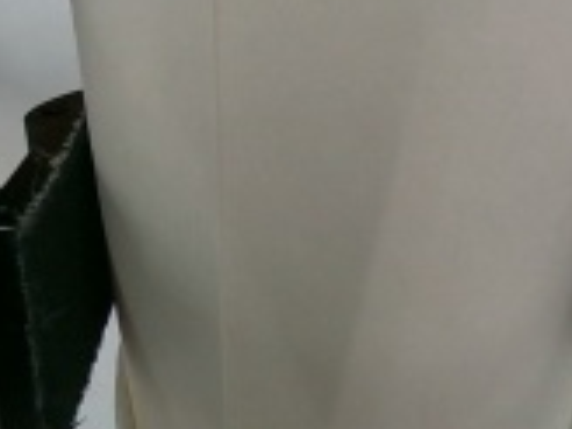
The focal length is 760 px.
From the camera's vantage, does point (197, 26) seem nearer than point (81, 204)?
Yes

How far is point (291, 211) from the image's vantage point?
0.073 meters

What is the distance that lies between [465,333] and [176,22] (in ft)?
0.143

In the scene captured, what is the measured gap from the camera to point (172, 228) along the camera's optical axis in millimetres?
80

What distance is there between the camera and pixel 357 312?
7.8 cm

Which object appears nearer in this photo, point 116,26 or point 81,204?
point 116,26

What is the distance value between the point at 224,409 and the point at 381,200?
0.032 m

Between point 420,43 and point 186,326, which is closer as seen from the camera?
point 420,43

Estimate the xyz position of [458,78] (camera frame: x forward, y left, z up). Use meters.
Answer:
(0.067, -0.015, 0.012)

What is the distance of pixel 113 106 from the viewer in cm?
7.8

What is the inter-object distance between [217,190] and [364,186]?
1.4 centimetres

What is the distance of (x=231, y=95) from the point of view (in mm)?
69

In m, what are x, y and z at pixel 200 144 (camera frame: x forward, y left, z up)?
(0.072, 0.008, 0.007)

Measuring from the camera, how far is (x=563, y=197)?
0.079m

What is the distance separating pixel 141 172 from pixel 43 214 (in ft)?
0.041

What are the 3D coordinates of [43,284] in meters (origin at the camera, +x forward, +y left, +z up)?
(0.082, 0.026, -0.007)

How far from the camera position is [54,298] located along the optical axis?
0.278 ft

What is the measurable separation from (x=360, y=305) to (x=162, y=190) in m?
0.023

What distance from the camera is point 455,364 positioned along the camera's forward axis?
0.271ft

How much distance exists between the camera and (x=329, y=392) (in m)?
0.082

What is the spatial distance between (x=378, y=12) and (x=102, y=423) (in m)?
0.166
